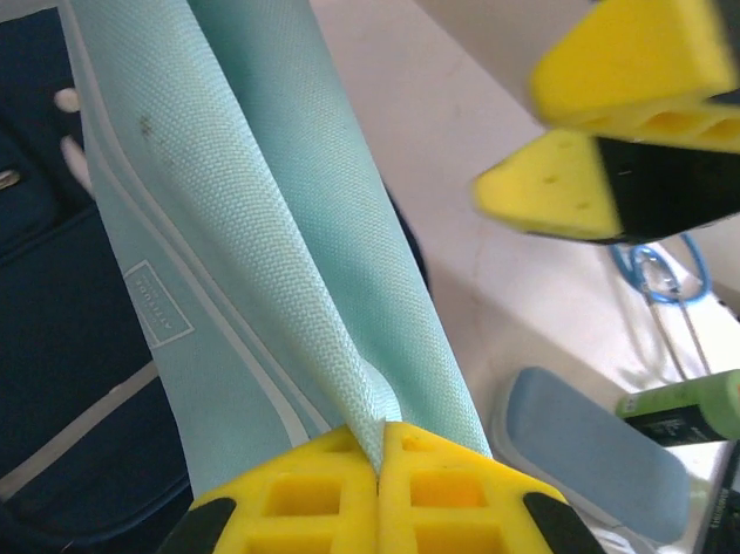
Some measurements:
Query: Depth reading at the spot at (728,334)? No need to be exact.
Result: ~54 cm.
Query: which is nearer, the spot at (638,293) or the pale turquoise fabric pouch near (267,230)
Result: The pale turquoise fabric pouch near (267,230).
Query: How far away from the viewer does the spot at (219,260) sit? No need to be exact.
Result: ~9 cm.
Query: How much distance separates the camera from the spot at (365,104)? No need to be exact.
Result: ~48 cm.
